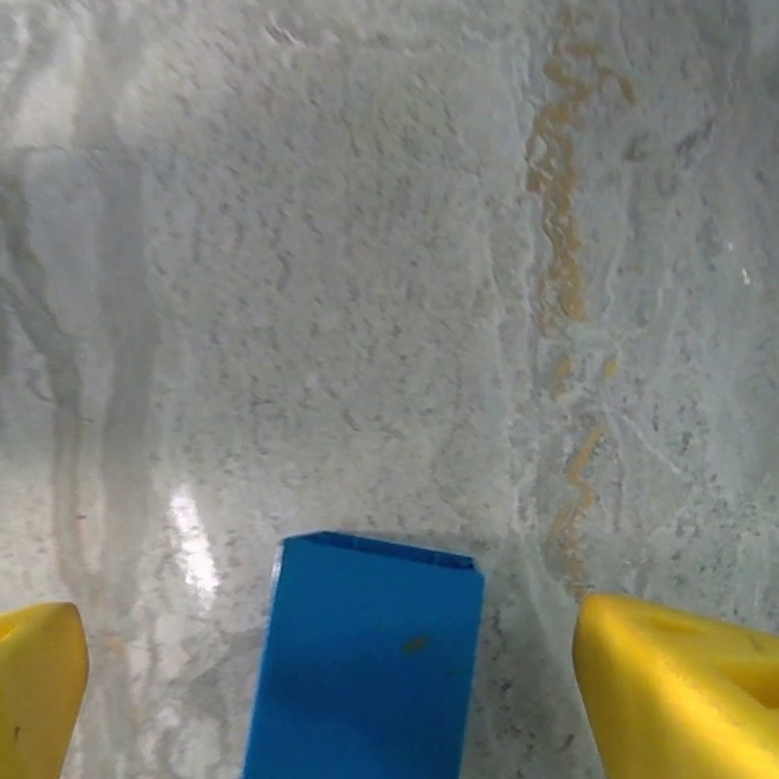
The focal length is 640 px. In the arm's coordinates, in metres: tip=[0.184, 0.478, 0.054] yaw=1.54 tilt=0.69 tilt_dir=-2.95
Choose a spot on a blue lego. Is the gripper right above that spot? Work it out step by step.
Blue lego: pixel (365, 658)
Spot straight below the gripper: (333, 627)
Gap right in the image ≈ 0.005 m
Gap up in the image ≈ -0.004 m
Image right, in the arm's axes = (cos(yaw), sin(yaw)) = (cos(1.54), sin(1.54)) = (0.031, 1.000)
Image up, in the arm's axes = (-sin(yaw), cos(yaw)) = (-1.000, 0.031)
Move = gap right × image right + gap up × image up = 0.005 × (0.031, 1.000) + (-0.004) × (-1.000, 0.031) = (0.004, 0.005) m
Target = tip + move = (0.184, 0.478) + (0.004, 0.005) = (0.188, 0.483) m
Distance to move = √(0.004² + 0.005²) = 0.006 m
Lined up (within 0.02 m)? 0.006 < 0.02, so yes
